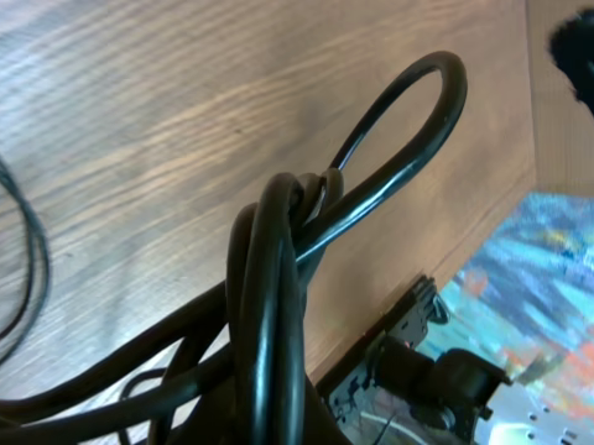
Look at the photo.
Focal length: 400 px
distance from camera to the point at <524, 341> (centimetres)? 114.6cm
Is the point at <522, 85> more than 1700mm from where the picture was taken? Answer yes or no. no
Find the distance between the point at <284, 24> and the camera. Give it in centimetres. 39.5cm
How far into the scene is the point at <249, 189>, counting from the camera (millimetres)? 400mm
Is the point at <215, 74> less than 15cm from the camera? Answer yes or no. no
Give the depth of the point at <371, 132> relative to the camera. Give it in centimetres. 50.3cm
